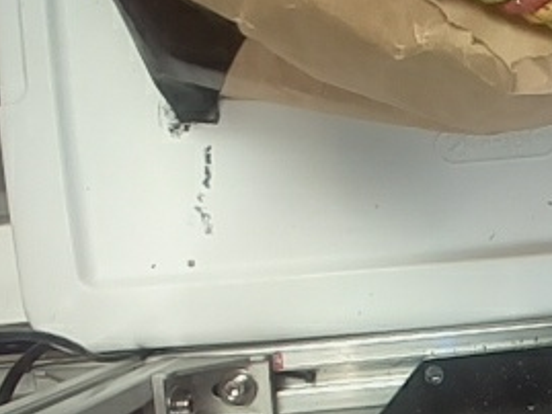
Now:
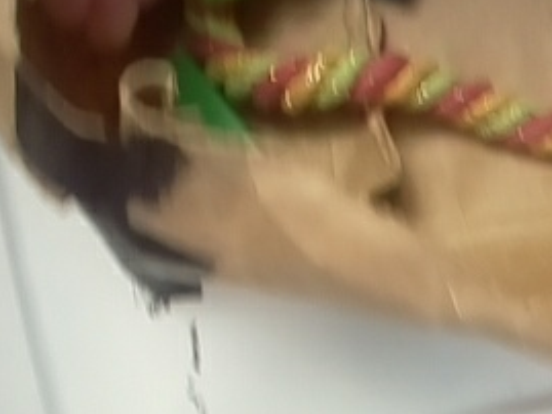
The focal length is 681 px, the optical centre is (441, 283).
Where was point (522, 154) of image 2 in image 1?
[517, 22]
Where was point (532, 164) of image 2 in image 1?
[526, 32]
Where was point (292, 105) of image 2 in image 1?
out of view
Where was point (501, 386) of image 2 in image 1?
[477, 230]
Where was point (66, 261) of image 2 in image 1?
[101, 82]
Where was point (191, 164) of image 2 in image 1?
out of view
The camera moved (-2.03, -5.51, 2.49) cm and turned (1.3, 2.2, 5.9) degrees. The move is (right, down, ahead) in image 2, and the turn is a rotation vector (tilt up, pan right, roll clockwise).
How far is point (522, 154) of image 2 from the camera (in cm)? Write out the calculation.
Match in image 1: (517, 22)
Lens distortion: small
With the camera's turn undone = (517, 22) rotated by (-1.3, -2.2, -5.9) degrees = (464, 35)
Parallax in y = 35 - 154 = -119 px
Pixels from centre = 35 - 283 = -248 px
Depth = (focal length · move down - pixels from centre · move ahead) / parallax = (681 · (-5.51) - (-248) · 2.49) / (-119) = (-3752.31 - (-617.52)) / (-119) = -3134.79 / (-119) = 26.3 cm
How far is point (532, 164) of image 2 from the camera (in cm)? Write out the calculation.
Match in image 1: (526, 32)
Lens distortion: small
With the camera's turn undone = (526, 32) rotated by (-1.3, -2.2, -5.9) degrees = (474, 44)
Parallax in y = 44 - 164 = -120 px
Pixels from centre = 44 - 283 = -239 px
Depth = (focal length · move down - pixels from centre · move ahead) / parallax = (681 · (-5.51) - (-239) · 2.49) / (-120) = (-3752.31 - (-595.11)) / (-120) = -3157.2 / (-120) = 26.3 cm
